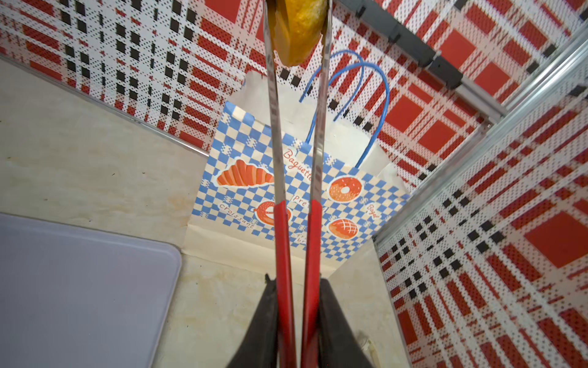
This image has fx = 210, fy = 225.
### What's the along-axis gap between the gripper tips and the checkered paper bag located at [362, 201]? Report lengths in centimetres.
18.7 centimetres

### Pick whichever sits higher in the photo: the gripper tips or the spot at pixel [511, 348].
The gripper tips

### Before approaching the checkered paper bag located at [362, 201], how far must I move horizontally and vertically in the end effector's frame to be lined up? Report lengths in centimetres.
Right: 9.5 centimetres, down: 7.1 centimetres

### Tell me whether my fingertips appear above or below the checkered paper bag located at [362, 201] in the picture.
Below

